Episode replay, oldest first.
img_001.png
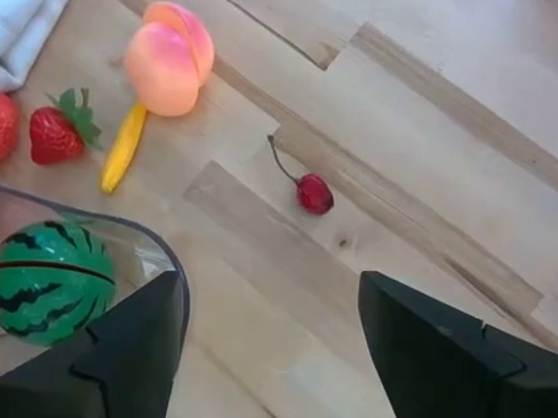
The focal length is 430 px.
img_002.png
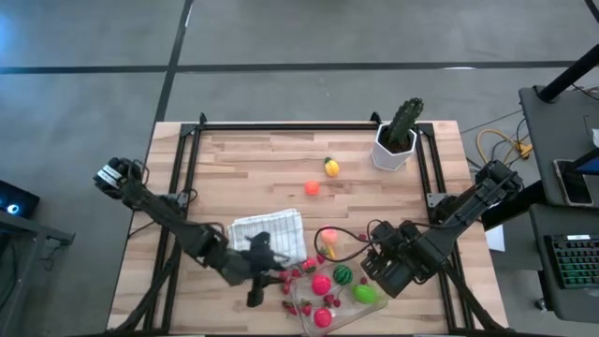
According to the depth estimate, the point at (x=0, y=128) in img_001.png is 0.230 m from the camera.
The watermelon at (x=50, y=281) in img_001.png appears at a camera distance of 0.186 m.
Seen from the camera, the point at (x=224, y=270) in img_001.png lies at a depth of 0.252 m.
